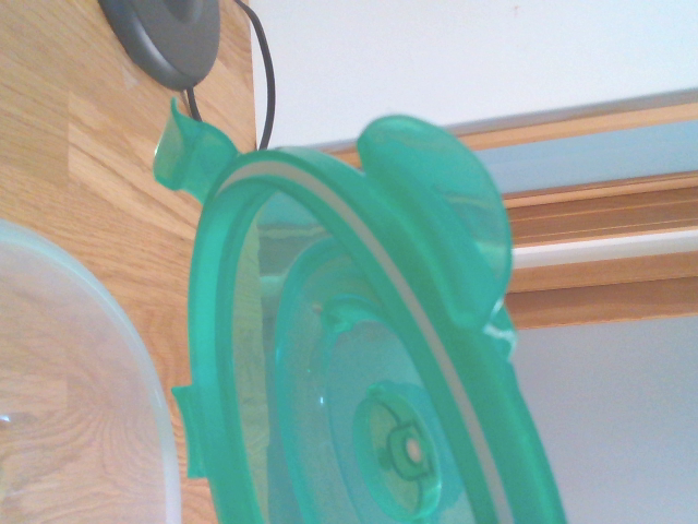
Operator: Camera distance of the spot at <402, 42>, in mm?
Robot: 882
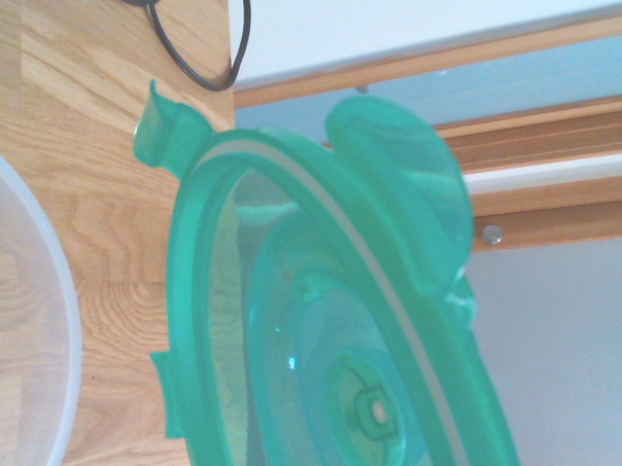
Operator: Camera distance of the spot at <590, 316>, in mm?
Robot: 2647
